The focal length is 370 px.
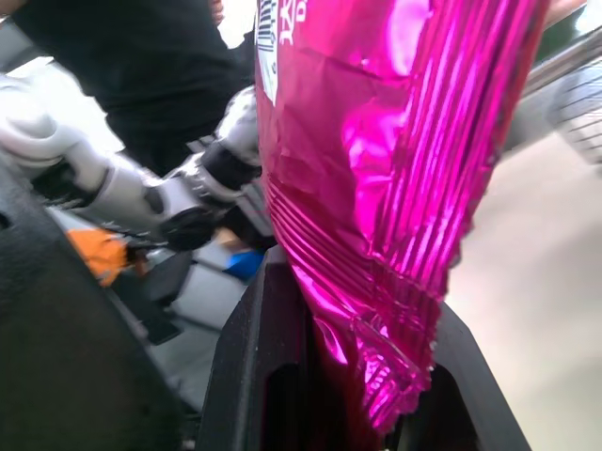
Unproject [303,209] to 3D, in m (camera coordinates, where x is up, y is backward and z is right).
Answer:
(0.003, -0.066, 0.001)

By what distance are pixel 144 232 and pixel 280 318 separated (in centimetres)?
34.9

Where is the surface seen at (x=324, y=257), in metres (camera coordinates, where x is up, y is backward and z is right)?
(-0.006, -0.063, 0.005)

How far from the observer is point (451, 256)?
2.25 inches

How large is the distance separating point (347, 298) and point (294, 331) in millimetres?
11

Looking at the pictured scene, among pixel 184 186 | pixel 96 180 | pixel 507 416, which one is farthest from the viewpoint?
pixel 184 186

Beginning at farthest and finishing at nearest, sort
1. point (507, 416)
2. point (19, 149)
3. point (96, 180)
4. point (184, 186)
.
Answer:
1. point (184, 186)
2. point (96, 180)
3. point (19, 149)
4. point (507, 416)

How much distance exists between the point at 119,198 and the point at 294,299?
1.049 feet

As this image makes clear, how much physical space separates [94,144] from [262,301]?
0.317 meters

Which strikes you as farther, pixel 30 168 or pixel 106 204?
pixel 106 204

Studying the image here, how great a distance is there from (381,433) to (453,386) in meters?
0.014

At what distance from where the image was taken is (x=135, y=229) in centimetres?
37.0

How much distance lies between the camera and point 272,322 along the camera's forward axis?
0.207 feet

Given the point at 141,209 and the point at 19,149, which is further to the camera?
the point at 141,209

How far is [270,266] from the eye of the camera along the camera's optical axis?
0.074 meters

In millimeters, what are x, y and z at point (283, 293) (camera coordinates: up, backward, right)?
(-13, -68, -2)

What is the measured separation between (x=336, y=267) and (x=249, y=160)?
0.960 feet

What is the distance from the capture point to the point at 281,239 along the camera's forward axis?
7.0cm

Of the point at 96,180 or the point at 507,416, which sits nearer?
the point at 507,416

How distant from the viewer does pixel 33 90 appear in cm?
28.0

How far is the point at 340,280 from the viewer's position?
0.061m

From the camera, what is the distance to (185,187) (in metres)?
0.379

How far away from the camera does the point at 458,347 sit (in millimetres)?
66
